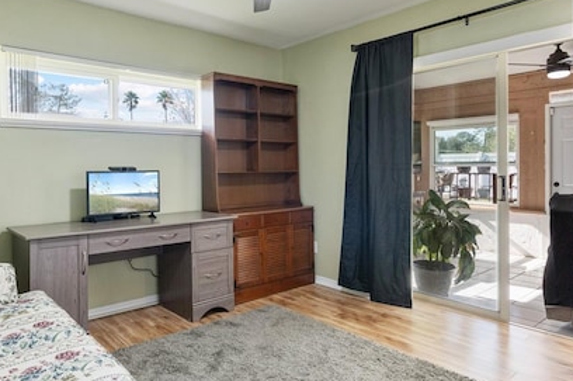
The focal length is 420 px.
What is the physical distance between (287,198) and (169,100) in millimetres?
1684

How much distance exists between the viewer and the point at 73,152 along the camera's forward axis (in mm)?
3241

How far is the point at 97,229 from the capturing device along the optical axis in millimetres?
2817

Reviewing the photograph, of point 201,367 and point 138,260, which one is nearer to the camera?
point 201,367

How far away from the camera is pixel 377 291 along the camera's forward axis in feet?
12.6

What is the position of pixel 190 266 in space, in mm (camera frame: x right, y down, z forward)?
(-778, 601, 3341)

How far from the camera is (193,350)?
2.80 m

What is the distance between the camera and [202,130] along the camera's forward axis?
3996mm

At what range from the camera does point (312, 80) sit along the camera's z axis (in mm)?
4464

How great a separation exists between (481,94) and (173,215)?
2.75m

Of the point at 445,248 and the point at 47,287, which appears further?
the point at 445,248

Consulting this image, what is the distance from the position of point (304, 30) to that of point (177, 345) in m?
3.11

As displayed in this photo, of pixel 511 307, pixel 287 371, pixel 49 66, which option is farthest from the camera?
pixel 511 307

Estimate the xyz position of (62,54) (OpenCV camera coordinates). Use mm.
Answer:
(-1773, -1077, 3149)

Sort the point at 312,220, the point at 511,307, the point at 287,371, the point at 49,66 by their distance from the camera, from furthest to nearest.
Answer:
the point at 312,220 > the point at 511,307 > the point at 49,66 > the point at 287,371

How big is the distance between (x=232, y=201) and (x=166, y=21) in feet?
6.01

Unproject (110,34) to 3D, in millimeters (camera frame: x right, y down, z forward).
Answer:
(-1503, -1327, 3411)

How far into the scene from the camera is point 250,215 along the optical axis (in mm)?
3852

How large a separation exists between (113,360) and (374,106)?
296 cm

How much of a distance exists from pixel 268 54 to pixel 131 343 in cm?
327

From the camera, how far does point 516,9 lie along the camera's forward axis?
10.1 ft

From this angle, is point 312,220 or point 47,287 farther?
point 312,220

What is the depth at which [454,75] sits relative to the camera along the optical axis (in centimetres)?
359
